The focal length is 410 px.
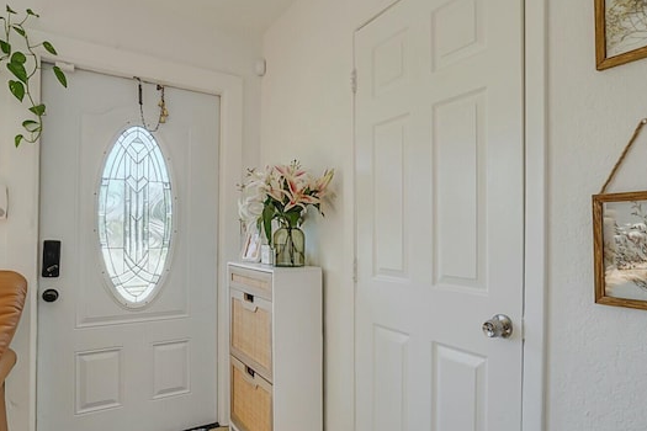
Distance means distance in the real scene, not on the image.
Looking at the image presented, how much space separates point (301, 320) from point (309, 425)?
1.66 ft

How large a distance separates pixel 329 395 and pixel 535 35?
170cm

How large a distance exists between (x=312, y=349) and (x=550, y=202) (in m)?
1.29

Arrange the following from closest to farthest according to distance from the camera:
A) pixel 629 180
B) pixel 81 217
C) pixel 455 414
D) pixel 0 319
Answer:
pixel 629 180
pixel 455 414
pixel 0 319
pixel 81 217

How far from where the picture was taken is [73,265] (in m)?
2.30

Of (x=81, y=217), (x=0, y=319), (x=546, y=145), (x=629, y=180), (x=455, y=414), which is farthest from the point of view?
(x=81, y=217)

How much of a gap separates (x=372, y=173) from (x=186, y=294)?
151cm

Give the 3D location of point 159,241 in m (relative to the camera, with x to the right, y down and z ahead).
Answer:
(-0.97, 0.16, 2.51)

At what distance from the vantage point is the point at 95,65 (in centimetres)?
233

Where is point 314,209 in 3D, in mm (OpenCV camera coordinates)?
(-41, -27, 2141)

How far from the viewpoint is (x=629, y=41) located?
915 mm

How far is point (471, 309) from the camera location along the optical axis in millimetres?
1261

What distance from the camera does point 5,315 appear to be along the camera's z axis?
1.80 meters

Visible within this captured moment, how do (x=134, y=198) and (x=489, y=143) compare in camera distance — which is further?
(x=134, y=198)

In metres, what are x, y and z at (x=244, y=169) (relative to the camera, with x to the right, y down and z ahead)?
(-0.51, -0.30, 2.72)

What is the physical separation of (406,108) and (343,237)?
0.65 metres

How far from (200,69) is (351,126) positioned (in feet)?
4.14

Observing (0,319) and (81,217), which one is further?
(81,217)

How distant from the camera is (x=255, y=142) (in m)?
2.78

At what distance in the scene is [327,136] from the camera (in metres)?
2.05

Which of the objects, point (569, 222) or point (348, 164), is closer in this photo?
point (569, 222)

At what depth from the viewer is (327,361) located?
77.9 inches

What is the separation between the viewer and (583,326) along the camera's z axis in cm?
97
